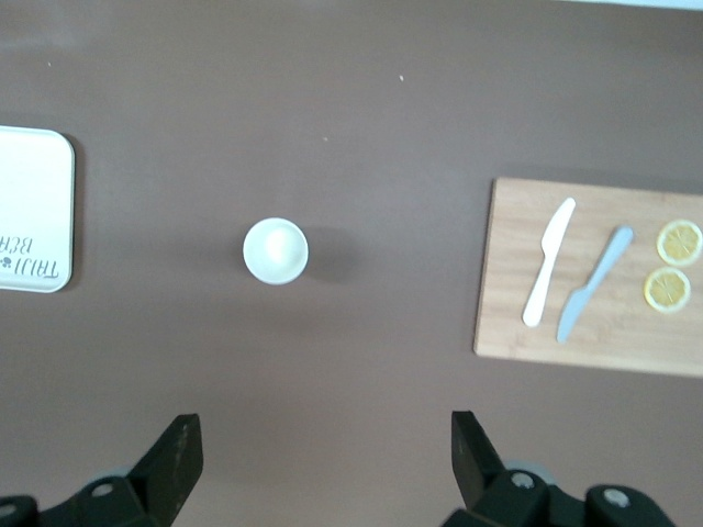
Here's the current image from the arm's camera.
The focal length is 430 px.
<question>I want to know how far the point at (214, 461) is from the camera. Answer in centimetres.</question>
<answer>The camera is 60.5 cm from the point at (214, 461).</answer>
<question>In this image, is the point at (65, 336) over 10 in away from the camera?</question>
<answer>yes</answer>
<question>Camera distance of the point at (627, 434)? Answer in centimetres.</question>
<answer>I'd say 58.4 cm.</answer>
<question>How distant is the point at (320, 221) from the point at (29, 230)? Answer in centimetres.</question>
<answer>Looks like 40.3 cm.</answer>
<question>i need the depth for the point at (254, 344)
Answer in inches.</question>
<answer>The camera is 23.2 in from the point at (254, 344).</answer>
